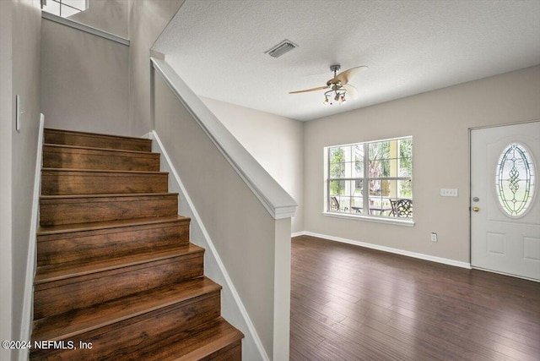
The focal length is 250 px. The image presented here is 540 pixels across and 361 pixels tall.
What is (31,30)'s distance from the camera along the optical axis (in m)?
1.58

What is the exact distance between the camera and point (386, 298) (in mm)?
2619

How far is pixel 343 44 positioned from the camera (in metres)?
2.64

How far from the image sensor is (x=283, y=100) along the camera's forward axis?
14.5 feet

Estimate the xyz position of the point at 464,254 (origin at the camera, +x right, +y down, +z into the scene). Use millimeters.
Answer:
(2814, 1062, 3629)

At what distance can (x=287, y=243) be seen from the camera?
1.38 m

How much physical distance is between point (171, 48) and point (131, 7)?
1.47 metres

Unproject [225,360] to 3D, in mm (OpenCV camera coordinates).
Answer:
(-240, 974, 1359)

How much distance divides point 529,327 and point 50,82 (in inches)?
217

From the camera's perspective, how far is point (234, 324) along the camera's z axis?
152 cm

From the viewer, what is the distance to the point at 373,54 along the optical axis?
2.84 metres

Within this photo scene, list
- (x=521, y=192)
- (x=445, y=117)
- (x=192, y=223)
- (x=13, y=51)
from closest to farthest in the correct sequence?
(x=13, y=51) < (x=192, y=223) < (x=521, y=192) < (x=445, y=117)

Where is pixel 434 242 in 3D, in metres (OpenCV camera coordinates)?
(2.56, 0.96, 3.92)

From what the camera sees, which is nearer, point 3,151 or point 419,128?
point 3,151

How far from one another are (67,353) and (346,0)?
2.81m

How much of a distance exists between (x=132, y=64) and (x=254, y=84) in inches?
66.3

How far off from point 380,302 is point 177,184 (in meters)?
2.30

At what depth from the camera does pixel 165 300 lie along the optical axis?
1.40 meters

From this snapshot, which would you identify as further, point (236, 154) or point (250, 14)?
point (250, 14)

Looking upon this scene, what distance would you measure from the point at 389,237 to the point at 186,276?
3.84 m

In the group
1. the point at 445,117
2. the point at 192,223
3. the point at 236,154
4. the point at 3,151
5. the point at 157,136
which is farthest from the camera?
the point at 445,117

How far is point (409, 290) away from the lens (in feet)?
9.29
